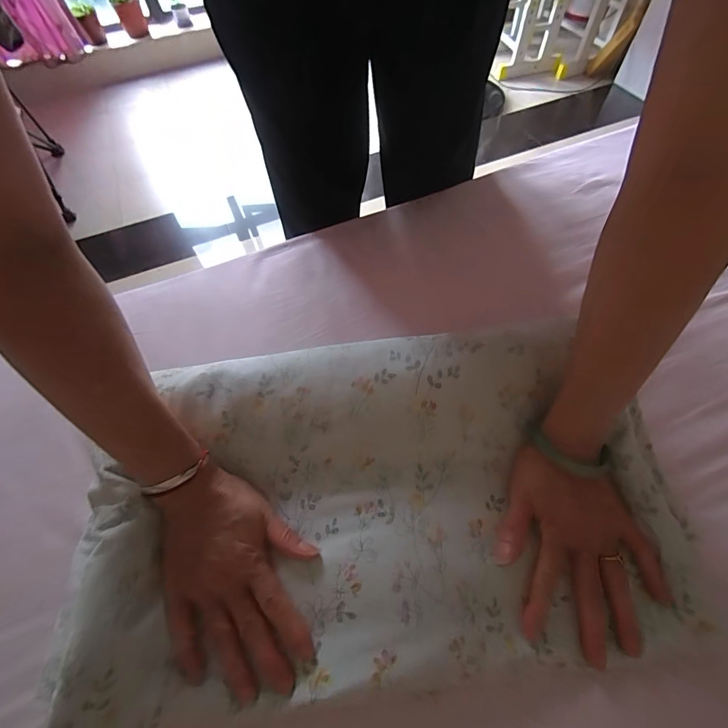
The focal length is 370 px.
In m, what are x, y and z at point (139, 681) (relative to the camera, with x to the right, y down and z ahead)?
(-0.158, 0.223, 0.255)

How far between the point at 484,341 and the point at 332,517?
219 mm

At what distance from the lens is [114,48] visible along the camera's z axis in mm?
1786

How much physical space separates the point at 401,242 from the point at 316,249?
0.12 m

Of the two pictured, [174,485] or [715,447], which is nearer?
[174,485]

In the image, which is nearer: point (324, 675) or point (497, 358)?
point (324, 675)

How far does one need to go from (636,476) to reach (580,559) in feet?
0.28

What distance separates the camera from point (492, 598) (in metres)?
0.29

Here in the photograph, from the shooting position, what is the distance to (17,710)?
0.28 meters

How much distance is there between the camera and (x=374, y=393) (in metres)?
0.34

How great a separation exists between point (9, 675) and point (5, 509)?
0.465 ft

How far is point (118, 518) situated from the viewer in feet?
0.97

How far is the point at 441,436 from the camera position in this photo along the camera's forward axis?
33.8 centimetres

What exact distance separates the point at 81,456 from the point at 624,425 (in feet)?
1.72

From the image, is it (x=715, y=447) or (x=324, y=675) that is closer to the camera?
(x=324, y=675)

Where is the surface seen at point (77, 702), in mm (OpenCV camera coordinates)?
(-189, 224, 240)

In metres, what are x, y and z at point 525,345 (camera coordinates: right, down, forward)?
(0.154, -0.017, 0.356)

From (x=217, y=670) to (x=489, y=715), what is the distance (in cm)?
20.6

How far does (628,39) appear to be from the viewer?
1.46m

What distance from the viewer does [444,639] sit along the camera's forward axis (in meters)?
0.28

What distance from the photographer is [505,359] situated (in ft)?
1.16

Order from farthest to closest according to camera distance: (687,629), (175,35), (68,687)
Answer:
1. (175,35)
2. (687,629)
3. (68,687)

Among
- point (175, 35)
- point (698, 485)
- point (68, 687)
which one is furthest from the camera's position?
point (175, 35)
